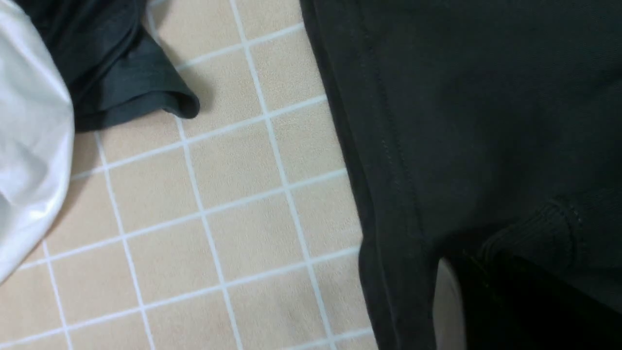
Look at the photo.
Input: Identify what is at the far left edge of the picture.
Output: It is a loose piece of white, slightly shiny material.
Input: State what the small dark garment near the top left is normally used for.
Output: Being worn as clothing
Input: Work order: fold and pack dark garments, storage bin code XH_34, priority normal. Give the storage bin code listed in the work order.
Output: The storage bin code is XH_34.
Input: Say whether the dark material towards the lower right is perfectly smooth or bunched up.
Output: It is bunched up in folds.
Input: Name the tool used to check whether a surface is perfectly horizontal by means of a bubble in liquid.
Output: A spirit level
Input: How far away does the spot at (x=415, y=193) sit from the point where this was shot?
Output: 7.9 in
